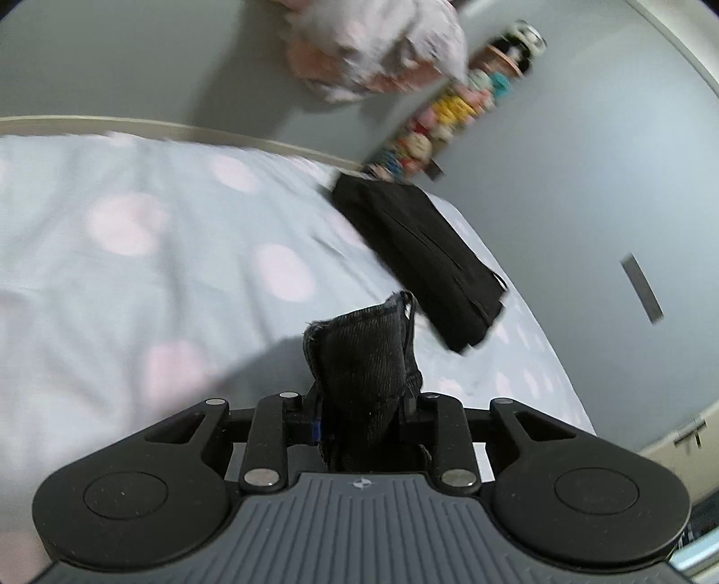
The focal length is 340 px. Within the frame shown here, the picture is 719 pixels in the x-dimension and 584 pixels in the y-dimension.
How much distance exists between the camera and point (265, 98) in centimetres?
111.3

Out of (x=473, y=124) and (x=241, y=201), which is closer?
(x=241, y=201)

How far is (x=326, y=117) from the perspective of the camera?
56.04 inches

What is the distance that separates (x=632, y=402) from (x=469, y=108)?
199.0 centimetres

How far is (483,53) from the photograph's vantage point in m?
1.428

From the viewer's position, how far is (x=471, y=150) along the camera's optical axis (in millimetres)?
1799

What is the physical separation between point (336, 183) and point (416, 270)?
176 millimetres

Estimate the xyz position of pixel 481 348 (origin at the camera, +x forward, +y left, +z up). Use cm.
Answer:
(57.6, -21.6, -8.8)

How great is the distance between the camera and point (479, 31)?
1.286m

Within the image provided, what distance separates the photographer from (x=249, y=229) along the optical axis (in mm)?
332

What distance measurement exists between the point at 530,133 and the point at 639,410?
5.885 ft

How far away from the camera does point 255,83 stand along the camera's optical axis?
101.1 centimetres

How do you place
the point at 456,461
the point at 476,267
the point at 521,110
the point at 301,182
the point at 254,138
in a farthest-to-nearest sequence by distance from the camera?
the point at 521,110
the point at 254,138
the point at 476,267
the point at 301,182
the point at 456,461

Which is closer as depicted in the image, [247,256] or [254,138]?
[247,256]

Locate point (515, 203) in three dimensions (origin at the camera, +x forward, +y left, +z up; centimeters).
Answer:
(173.5, -88.5, 55.4)

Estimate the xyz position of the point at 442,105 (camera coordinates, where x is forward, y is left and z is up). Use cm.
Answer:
(162.5, -45.7, 109.2)

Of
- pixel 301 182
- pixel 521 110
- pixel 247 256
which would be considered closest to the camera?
pixel 247 256

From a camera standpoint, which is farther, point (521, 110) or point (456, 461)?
point (521, 110)

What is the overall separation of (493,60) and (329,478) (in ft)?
6.737

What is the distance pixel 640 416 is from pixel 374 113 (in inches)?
93.54

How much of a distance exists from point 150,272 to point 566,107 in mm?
2088

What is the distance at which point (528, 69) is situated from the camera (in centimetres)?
141.5

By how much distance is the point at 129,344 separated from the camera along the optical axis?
18.6cm
